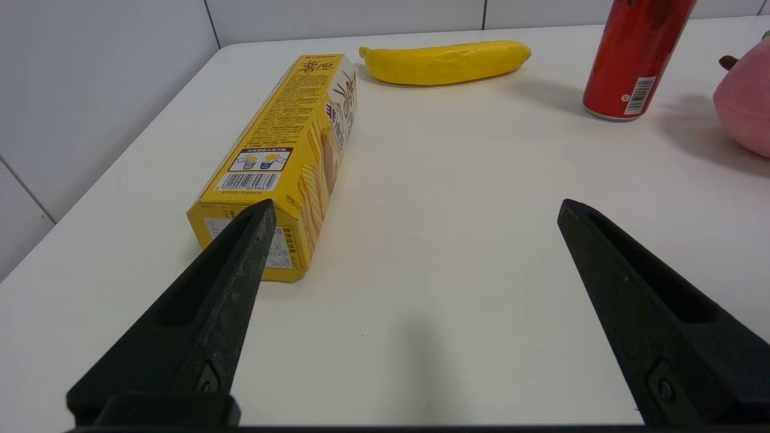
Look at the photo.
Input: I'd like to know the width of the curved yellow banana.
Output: From the image, the width of the curved yellow banana is estimated at 40 mm.
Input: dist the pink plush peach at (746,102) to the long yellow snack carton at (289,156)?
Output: A string stretched from the pink plush peach to the long yellow snack carton would measure 328 mm.
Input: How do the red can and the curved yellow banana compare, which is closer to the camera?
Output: Measured from the camera, the closer of the red can and the curved yellow banana is the red can.
